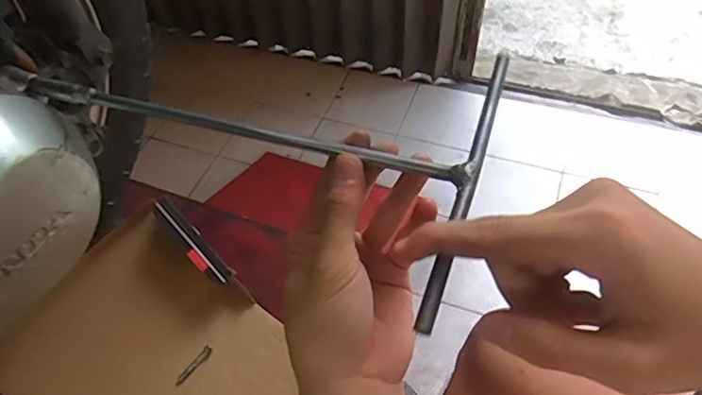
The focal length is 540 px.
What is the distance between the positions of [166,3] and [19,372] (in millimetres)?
1231

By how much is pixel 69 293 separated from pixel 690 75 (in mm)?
1554

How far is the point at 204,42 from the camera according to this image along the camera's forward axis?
1.53 m

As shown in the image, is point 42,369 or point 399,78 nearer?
point 42,369

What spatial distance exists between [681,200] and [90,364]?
50.04 inches

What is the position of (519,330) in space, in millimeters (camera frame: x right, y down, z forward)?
(66, 52, 214)

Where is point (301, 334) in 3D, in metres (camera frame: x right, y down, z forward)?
(-0.025, 0.068, 0.271)

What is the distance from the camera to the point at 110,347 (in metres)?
0.52

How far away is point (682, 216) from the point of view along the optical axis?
126.8cm

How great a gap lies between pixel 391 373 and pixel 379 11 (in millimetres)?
1165

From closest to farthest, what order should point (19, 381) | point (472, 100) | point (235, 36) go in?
point (19, 381)
point (472, 100)
point (235, 36)

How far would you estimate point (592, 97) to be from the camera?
1388mm

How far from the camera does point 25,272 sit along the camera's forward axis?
312 millimetres

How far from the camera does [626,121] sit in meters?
1.34

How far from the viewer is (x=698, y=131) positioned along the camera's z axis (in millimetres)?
1240

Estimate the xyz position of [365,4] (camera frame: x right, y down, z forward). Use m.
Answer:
(0.035, -0.467, 1.312)

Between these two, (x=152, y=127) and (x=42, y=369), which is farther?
(x=152, y=127)

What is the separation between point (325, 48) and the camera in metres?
1.47

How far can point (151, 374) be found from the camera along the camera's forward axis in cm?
51.9

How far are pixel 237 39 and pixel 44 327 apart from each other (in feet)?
3.78

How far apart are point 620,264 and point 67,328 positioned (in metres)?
0.50

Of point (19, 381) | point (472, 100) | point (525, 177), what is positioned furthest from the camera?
point (472, 100)

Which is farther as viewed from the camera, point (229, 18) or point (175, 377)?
point (229, 18)
